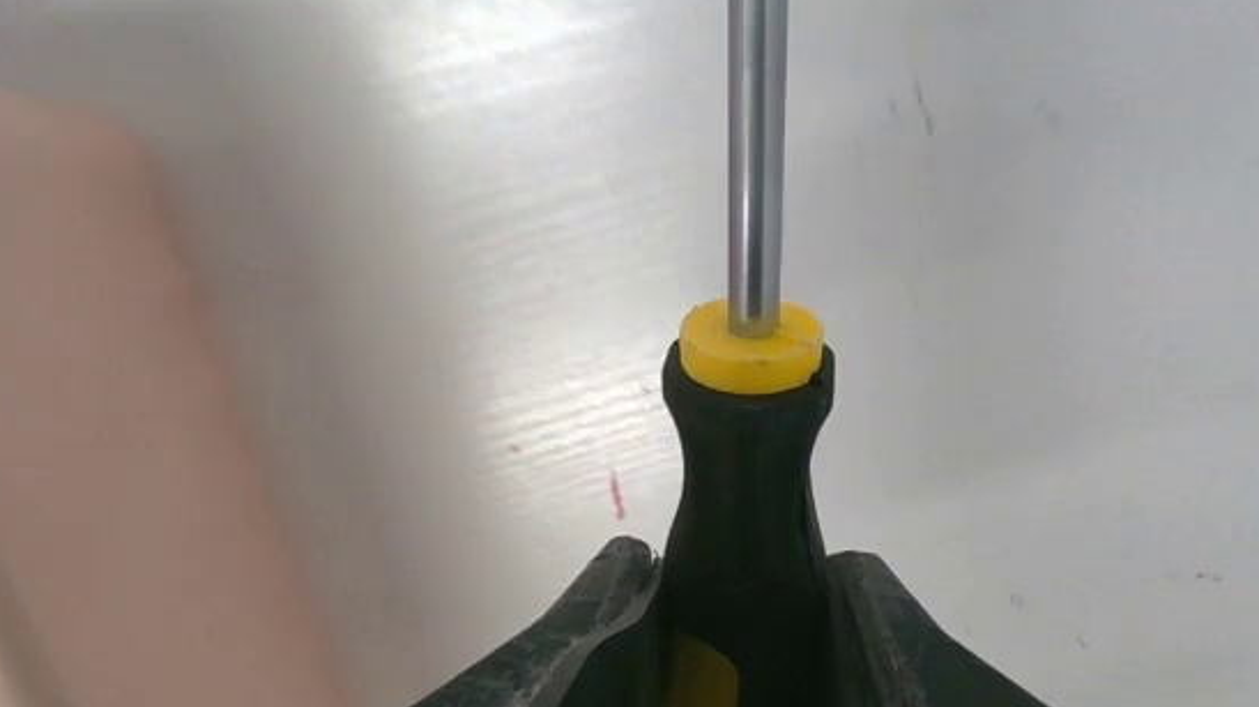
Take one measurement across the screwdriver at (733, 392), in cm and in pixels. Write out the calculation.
Actual span: about 1.9 cm
Opposite edges: (663, 391), (831, 395)
Span in pixels = sqrt((831 - 663)^2 + (395 - 391)^2) = 168 px
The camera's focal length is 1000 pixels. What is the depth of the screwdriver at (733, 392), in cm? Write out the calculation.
Depth = focal length * actual span / span in pixels = 1000 * 1.9 / 168 = 11.3 cm
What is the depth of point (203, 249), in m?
0.266
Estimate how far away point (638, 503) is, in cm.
30.5
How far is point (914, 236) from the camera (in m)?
0.279
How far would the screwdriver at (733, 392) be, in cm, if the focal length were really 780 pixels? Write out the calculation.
Depth = focal length * actual span / span in pixels = 780 * 1.9 / 168 = 8.8 cm
